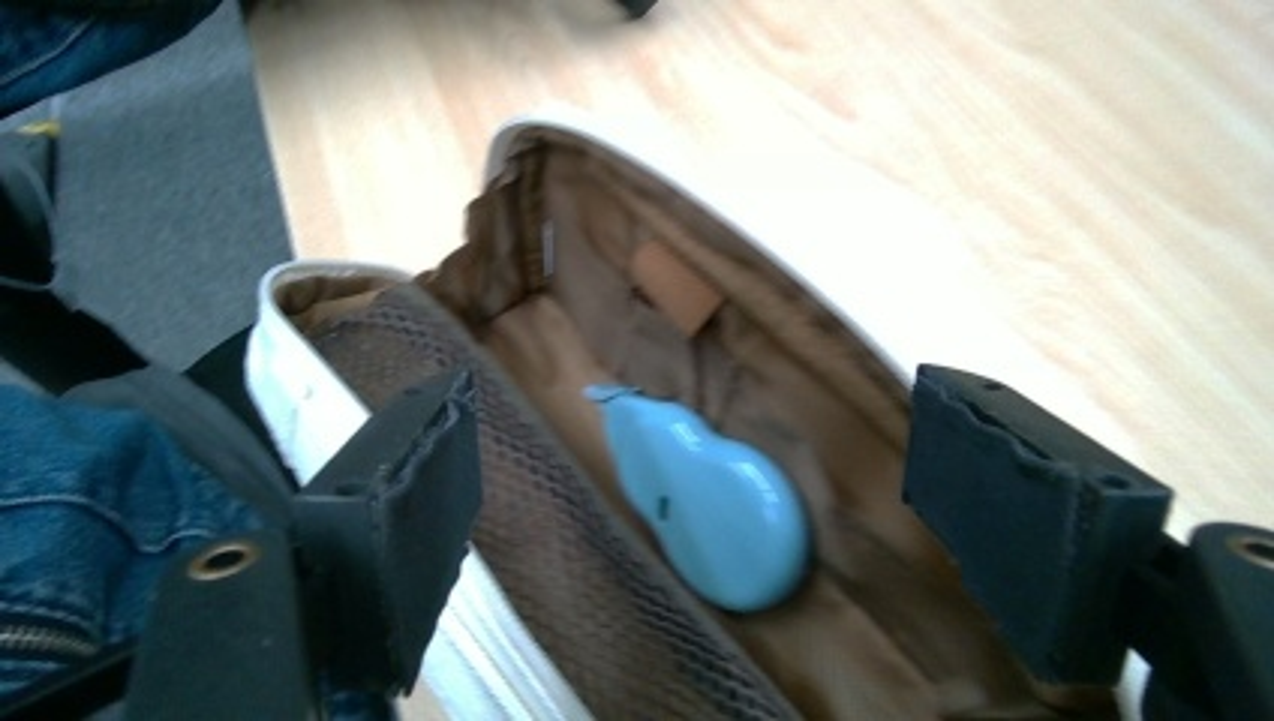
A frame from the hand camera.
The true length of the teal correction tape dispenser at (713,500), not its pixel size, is 7.3 cm.
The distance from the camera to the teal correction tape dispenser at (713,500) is 19.0 cm.
